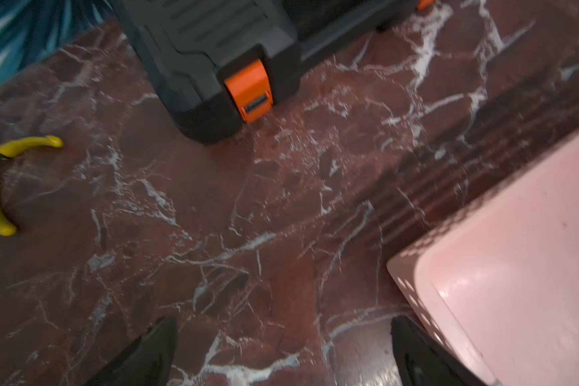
distance left right from fingers to the pink perforated basket near (x=517, y=259)? Measure in centimetres. Return JSON. Positive means right.
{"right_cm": 20.5}
How far does the hand need to go straight ahead to be even with the pink perforated basket near (x=517, y=259)? Measure in centimetres. Return JSON.
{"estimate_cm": 9.0}
